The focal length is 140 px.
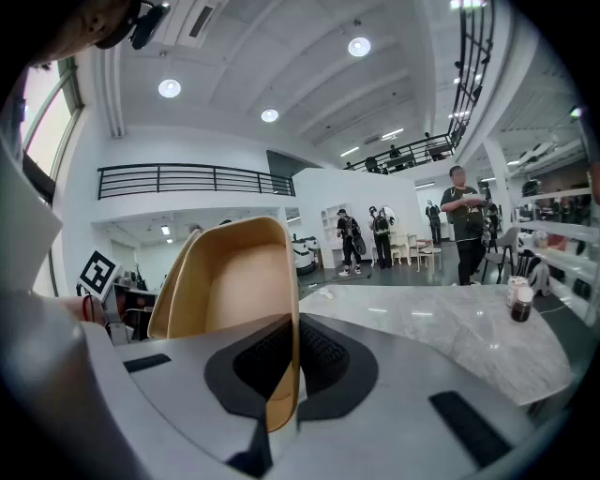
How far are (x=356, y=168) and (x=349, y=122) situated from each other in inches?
80.75

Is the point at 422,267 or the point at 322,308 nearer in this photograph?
the point at 322,308

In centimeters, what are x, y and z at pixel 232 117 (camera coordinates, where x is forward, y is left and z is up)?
(363.2, 217.6, 432.5)

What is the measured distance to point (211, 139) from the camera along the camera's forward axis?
10.929 feet

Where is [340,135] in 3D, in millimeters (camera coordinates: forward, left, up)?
(5441, -2045, 5020)

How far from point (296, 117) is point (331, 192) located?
3515mm

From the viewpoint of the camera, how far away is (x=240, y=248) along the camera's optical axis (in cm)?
19.3

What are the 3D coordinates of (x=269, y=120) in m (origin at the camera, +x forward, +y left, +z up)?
(3.577, 0.852, 3.892)

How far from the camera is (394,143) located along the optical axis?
4483 mm

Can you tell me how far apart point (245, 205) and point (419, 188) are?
233.03 inches

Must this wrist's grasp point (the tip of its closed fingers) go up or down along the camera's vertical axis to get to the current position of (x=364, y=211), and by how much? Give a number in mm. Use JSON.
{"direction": "up", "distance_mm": 991}

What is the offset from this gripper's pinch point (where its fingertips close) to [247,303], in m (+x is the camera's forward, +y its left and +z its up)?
(0.047, 0.050, -0.017)

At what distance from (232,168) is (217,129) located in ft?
4.825

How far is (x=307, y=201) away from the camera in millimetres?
5005

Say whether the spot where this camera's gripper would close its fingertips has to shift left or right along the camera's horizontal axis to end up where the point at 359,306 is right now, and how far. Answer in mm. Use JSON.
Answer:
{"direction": "right", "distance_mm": 324}

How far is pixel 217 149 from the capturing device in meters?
3.487

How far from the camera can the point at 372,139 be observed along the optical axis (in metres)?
4.963

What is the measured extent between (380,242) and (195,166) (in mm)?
5177

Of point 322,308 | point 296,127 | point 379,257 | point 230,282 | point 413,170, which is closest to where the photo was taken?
point 230,282

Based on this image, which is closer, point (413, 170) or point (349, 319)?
point (349, 319)

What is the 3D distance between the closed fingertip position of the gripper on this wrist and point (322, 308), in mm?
686

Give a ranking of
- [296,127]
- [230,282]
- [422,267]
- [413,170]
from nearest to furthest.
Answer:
[230,282] → [422,267] → [413,170] → [296,127]

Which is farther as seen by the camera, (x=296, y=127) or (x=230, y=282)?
(x=296, y=127)

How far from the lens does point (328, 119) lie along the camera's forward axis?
4.628 meters

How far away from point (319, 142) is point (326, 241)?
5.060 m

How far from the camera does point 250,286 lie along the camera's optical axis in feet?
0.535

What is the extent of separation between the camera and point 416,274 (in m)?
2.292
